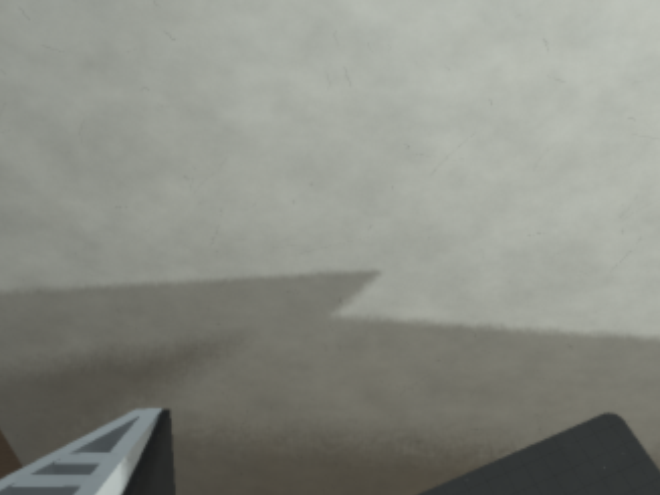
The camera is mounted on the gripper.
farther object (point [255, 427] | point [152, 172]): Point [255, 427]
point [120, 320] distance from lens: 90.6cm
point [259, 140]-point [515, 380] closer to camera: Point [259, 140]
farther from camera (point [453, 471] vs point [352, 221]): Point [453, 471]
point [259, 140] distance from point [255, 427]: 52.1cm
